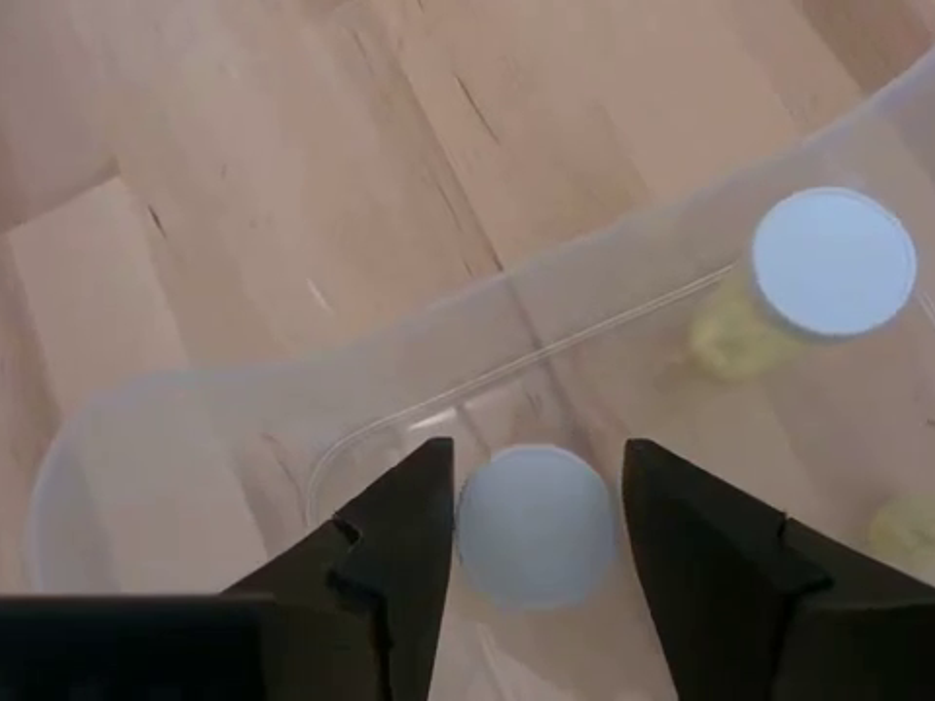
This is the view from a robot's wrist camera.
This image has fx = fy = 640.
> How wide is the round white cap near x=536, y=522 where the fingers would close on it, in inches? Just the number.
0.9
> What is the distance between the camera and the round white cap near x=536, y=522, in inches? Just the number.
3.7
